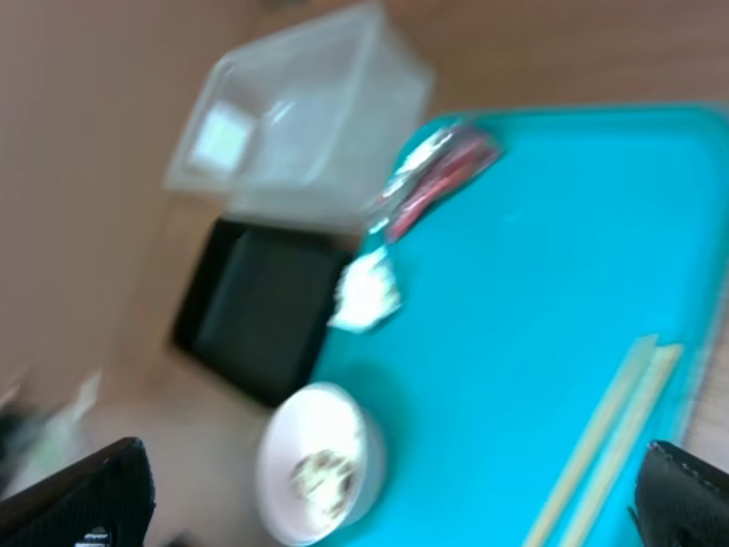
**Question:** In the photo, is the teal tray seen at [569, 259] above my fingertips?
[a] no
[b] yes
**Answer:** b

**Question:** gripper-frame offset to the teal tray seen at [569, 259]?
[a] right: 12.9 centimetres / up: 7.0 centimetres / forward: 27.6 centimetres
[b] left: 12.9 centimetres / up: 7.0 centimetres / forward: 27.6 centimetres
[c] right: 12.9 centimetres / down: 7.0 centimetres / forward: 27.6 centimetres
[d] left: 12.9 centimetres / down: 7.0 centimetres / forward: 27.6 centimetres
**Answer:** c

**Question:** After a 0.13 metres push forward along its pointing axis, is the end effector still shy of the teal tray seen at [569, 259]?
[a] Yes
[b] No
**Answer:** a

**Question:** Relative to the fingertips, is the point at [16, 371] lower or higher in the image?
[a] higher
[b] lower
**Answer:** a

